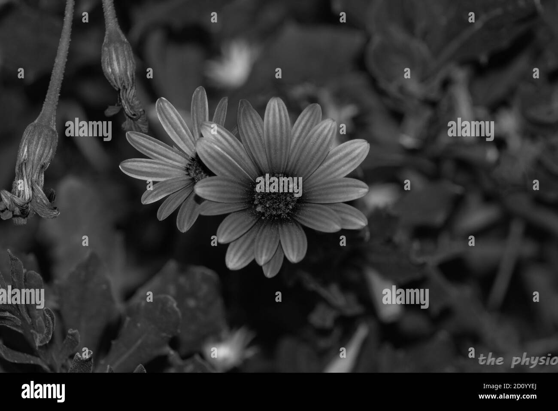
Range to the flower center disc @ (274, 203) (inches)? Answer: 11.0in
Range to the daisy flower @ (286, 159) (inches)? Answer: 10.9in
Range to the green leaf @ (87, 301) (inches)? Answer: 13.5in
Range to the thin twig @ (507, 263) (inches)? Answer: 16.0in
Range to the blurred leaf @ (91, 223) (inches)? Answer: 15.3in
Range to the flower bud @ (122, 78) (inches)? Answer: 11.3in
